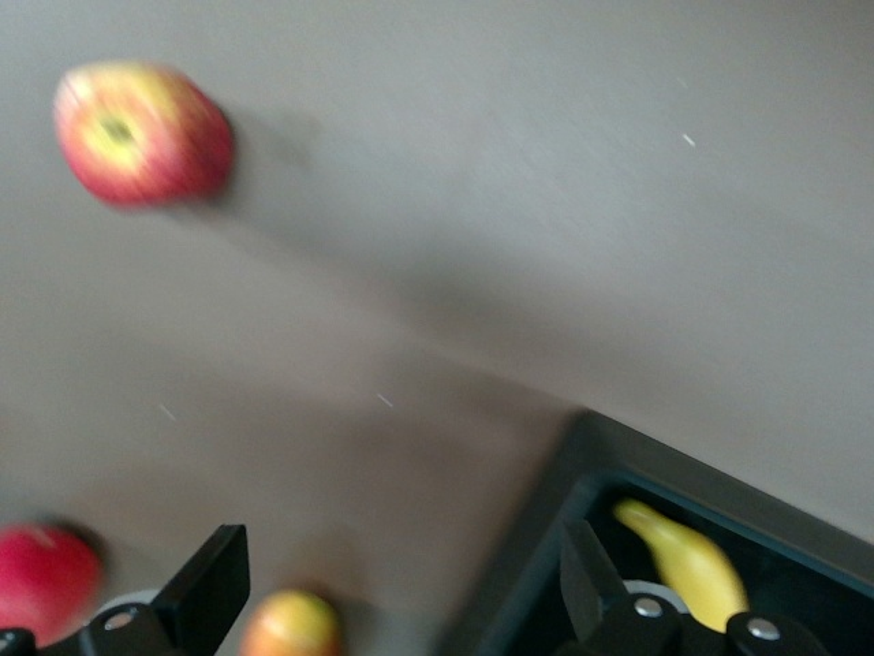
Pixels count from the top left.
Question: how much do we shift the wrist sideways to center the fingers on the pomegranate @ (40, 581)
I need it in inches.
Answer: Approximately 9.3 in to the left.

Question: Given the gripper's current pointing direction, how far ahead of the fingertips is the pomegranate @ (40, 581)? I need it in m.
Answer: 0.149 m along the approach axis.

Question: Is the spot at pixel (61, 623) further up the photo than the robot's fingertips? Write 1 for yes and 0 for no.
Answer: 0.

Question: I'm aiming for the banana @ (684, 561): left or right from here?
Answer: The answer is right.

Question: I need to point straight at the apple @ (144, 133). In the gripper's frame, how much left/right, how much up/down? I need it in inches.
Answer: Go 5.1 in to the left and 5.8 in up.

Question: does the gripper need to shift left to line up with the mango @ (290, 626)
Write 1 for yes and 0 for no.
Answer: 1

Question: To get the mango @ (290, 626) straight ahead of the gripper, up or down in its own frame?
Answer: Move down.

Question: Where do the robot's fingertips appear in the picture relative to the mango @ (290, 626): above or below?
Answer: In the picture, the robot's fingertips are above the mango @ (290, 626).

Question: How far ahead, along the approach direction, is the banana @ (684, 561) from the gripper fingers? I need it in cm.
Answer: Something like 12.9 cm.

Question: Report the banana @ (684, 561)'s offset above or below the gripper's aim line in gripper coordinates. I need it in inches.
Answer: Shift 3.1 in down.

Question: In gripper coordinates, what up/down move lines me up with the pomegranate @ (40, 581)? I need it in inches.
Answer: The gripper should go 4.0 in down.

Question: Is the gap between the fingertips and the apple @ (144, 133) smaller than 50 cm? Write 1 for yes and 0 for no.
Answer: 1

